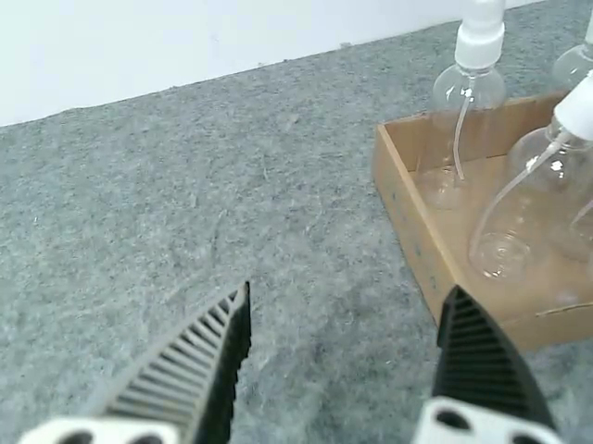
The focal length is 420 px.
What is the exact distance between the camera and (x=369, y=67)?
45.9 centimetres

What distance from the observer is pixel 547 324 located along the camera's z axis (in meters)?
0.21

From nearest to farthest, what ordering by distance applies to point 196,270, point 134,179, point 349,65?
point 196,270
point 134,179
point 349,65

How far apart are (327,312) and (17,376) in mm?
191

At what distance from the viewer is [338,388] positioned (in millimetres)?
227

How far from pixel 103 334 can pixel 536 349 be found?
10.03 inches

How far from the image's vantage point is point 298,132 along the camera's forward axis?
388 mm

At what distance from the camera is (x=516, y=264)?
0.868 feet

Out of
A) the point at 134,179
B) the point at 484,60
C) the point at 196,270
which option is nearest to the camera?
the point at 484,60

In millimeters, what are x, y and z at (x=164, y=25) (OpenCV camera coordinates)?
(-133, -203, 426)

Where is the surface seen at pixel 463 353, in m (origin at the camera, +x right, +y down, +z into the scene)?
(0.038, 0.029, 0.096)

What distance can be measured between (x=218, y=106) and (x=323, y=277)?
244 mm

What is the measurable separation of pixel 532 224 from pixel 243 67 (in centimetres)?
35.1

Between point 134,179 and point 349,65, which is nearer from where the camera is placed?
point 134,179

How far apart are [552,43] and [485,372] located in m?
0.51

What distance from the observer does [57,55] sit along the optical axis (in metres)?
0.42

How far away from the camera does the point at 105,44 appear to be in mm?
423

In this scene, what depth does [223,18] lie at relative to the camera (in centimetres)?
43.7

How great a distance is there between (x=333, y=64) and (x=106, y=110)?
0.832 feet

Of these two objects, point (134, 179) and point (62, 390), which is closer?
point (62, 390)

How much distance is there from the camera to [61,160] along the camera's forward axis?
0.40 metres

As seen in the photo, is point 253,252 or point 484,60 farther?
point 253,252

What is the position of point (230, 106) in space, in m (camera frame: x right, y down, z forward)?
(-0.067, -0.122, 0.432)
